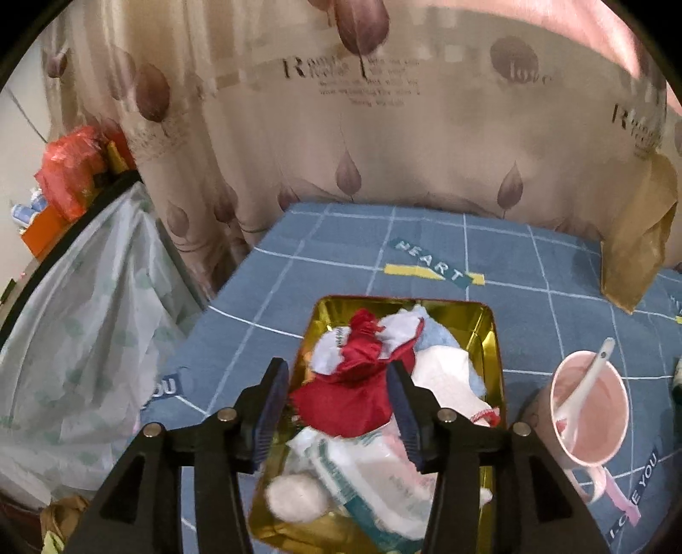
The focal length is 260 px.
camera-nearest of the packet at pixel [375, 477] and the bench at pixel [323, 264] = the packet
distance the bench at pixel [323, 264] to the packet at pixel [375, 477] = 294 mm
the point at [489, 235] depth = 363 mm
